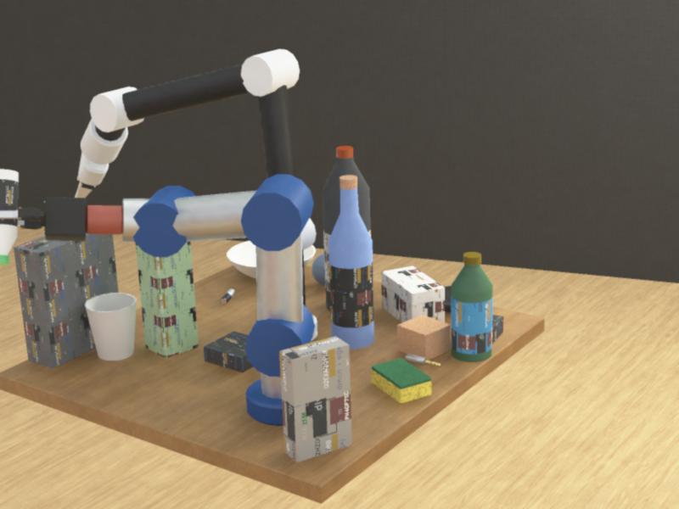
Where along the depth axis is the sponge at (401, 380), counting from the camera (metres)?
1.84
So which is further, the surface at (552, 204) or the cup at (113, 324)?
surface at (552, 204)
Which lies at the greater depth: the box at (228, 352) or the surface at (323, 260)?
surface at (323, 260)
